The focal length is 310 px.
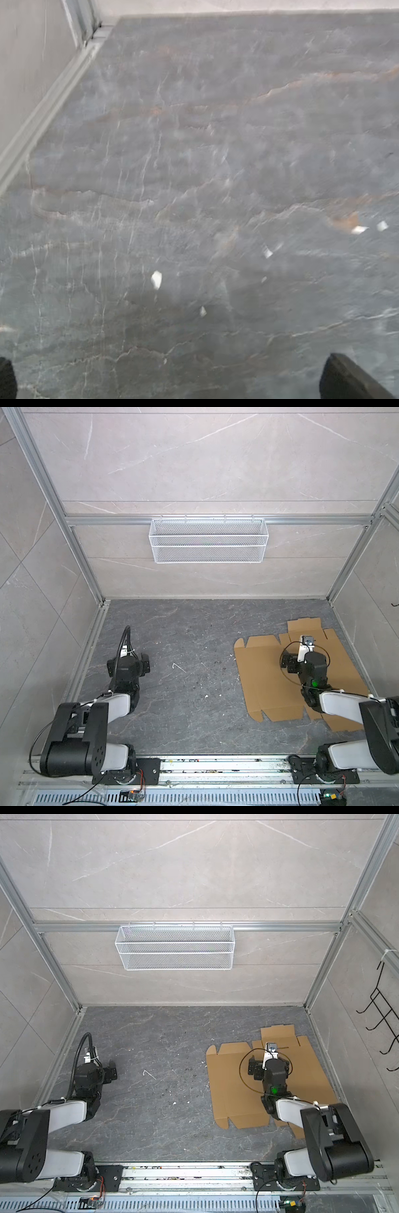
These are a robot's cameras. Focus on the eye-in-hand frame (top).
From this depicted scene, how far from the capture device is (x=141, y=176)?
0.244 meters

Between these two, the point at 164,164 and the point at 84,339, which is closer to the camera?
the point at 84,339

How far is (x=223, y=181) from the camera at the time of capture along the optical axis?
0.236 metres

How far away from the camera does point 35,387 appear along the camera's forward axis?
161 millimetres

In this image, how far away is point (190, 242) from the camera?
208mm

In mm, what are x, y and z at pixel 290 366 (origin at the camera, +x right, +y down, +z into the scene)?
(45, 79, 164)

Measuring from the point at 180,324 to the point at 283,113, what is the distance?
18.3cm

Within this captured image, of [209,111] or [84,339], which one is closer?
[84,339]

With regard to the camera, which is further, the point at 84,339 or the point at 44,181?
the point at 44,181

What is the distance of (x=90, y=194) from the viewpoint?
0.777 ft

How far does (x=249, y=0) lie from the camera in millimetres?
397

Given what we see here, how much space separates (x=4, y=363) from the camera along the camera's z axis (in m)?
0.089

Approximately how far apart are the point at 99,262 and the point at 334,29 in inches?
12.63

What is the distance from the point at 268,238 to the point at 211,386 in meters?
0.089

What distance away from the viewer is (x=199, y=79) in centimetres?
31.2

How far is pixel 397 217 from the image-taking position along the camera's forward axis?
210 millimetres

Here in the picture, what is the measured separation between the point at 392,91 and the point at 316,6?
167 mm

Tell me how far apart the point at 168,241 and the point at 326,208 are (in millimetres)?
106

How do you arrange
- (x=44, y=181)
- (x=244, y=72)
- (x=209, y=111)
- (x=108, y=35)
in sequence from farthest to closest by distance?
(x=108, y=35) → (x=244, y=72) → (x=209, y=111) → (x=44, y=181)

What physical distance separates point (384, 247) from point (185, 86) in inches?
8.18

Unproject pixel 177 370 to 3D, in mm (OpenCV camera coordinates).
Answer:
(-12, 84, 164)

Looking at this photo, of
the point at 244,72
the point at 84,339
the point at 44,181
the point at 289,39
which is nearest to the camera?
the point at 84,339

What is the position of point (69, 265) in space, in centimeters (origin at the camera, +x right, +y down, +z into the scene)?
(-8.8, 4.1, 20.3)
